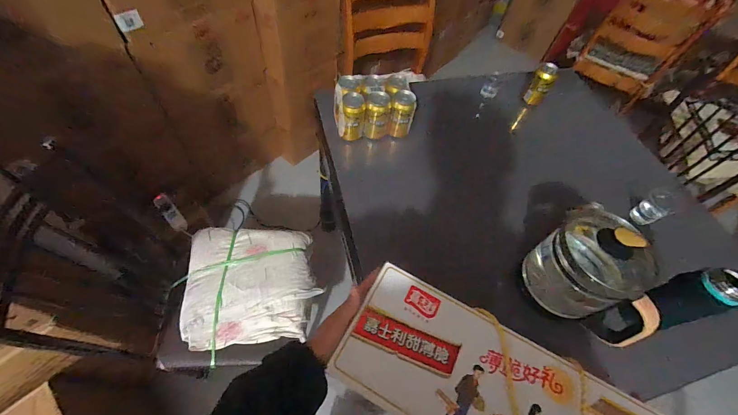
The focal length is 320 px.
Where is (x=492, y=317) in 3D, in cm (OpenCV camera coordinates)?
(15.9, 14.2, 40.8)

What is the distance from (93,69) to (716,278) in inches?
61.63

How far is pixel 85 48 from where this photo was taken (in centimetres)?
91.9

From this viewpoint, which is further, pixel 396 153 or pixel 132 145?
pixel 132 145

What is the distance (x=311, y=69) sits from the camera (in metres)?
1.412

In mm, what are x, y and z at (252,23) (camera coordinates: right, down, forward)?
(-439, -693, 1188)

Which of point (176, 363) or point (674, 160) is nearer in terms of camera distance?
point (176, 363)

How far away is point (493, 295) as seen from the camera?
0.848 meters

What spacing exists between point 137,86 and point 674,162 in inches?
87.08

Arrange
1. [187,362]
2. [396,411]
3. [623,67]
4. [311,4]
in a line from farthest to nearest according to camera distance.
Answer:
1. [623,67]
2. [311,4]
3. [187,362]
4. [396,411]

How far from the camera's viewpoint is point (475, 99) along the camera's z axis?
1.051m

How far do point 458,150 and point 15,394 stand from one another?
1356mm

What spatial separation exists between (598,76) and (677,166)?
0.822 m

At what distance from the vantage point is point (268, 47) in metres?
1.278

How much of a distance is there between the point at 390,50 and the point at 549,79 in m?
0.848

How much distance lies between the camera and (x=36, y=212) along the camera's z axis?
0.637 m

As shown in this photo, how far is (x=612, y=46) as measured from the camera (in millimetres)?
1851

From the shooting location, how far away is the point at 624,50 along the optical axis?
6.052 feet

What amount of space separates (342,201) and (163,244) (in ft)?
2.561

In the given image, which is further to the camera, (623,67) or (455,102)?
(623,67)

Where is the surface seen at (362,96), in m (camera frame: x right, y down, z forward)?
(-0.016, -0.273, 0.776)

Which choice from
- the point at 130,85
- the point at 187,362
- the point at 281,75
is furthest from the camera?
the point at 281,75

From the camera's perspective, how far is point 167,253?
1262 millimetres
